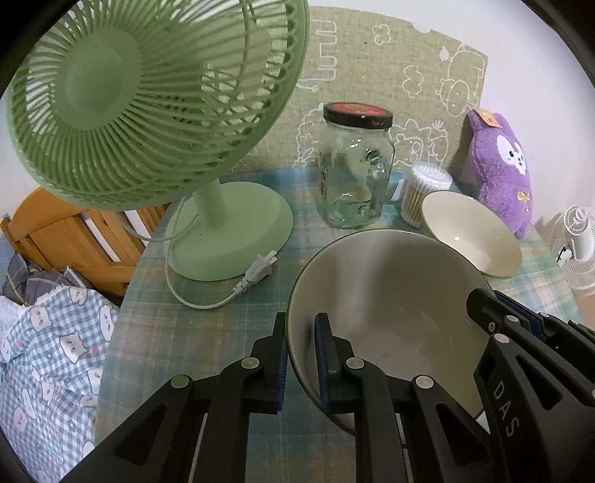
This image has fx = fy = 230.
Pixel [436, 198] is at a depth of 21.1 cm.
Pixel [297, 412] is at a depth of 14.6 cm.
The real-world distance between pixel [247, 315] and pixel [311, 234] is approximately 12.3 cm.
